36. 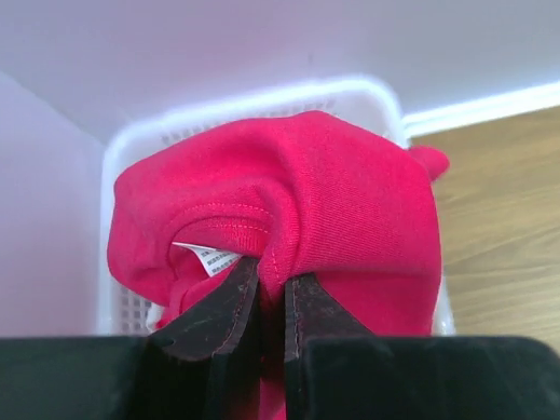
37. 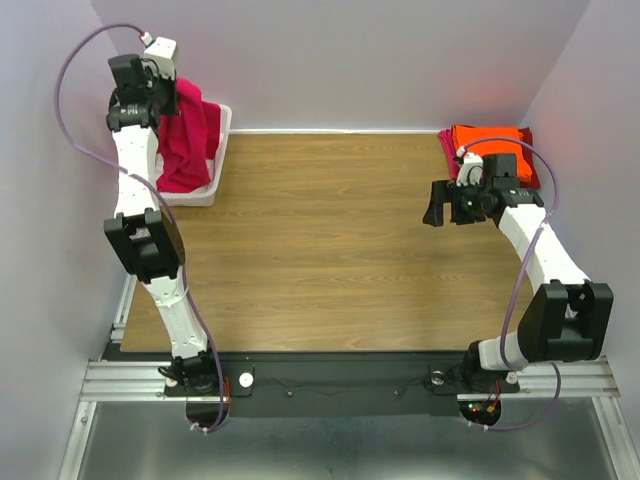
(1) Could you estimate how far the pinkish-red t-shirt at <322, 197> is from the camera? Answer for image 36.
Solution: about 13 cm
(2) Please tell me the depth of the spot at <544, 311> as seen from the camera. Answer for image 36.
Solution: about 37 cm
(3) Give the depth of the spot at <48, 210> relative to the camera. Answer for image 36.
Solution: about 32 cm
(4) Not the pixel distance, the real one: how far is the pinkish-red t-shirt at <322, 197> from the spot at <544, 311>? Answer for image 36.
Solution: about 34 cm
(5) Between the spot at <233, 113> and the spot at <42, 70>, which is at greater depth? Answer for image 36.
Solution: the spot at <233, 113>
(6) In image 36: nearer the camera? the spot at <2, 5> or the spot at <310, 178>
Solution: the spot at <310, 178>
